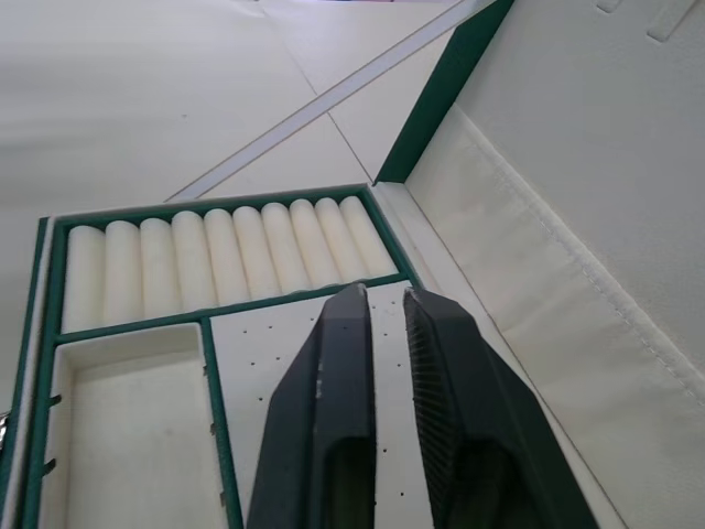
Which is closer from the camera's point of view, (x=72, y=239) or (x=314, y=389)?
(x=314, y=389)

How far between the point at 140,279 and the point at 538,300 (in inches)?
6.64

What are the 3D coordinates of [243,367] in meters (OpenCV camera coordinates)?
(-0.040, 0.039, 0.163)

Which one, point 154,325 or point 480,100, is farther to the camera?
point 480,100

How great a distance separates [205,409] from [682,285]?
16.5 cm

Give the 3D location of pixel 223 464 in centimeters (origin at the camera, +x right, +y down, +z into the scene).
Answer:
(-4.1, 6.5, 13.9)

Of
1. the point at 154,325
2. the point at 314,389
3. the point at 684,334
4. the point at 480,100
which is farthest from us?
the point at 480,100

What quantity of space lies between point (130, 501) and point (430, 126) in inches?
8.35

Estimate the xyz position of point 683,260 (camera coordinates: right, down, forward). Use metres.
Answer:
(0.103, -0.001, 0.132)

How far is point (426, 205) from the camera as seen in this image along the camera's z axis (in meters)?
0.243

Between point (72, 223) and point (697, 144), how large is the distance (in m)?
0.243

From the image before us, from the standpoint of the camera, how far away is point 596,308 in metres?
0.156

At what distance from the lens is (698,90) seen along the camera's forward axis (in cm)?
12.8

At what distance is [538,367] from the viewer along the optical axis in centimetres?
17.6

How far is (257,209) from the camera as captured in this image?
227mm

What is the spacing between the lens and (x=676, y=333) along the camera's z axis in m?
0.133

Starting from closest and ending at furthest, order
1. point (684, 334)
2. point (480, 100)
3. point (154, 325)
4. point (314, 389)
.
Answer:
1. point (314, 389)
2. point (684, 334)
3. point (154, 325)
4. point (480, 100)

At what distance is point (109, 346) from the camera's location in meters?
0.163

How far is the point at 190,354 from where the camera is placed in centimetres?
17.1

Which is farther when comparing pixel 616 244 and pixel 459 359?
pixel 616 244

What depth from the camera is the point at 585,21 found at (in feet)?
0.519

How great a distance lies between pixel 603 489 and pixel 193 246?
0.192 metres
